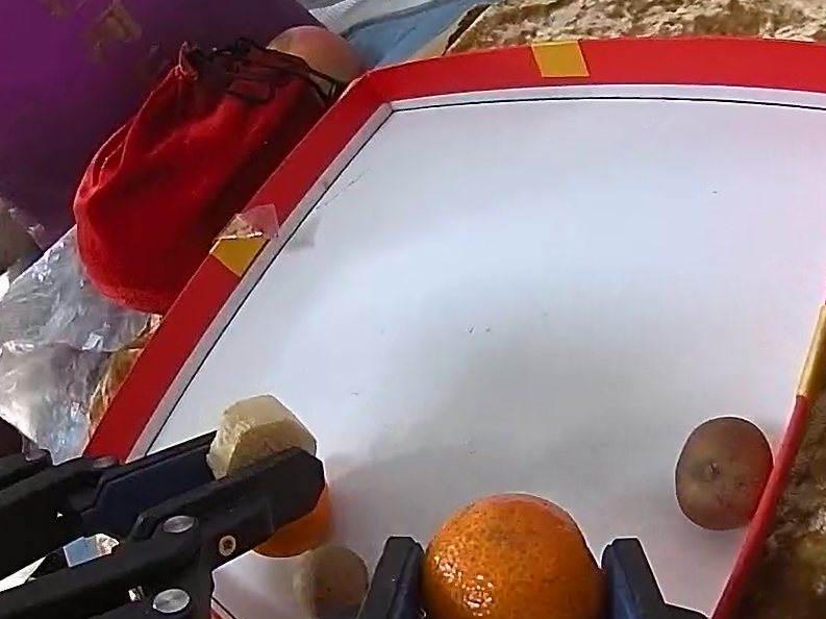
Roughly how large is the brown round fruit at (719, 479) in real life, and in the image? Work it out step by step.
Actual size ≈ 2.7 cm
Endpoints: (700, 526), (744, 418)
Size in pixels = √((744 − 700)² + (526 − 418)²) = 117 px
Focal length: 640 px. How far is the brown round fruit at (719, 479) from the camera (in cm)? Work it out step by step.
Depth = focal length × actual size ÷ size in pixels = 640 × 2.7 ÷ 117 = 14.8 cm
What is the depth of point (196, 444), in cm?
16.3
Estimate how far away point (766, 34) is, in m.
0.234
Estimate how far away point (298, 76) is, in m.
0.318
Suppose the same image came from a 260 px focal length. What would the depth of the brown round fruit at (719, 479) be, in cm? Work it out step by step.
Depth = focal length × actual size ÷ size in pixels = 260 × 2.7 ÷ 117 = 6.0 cm
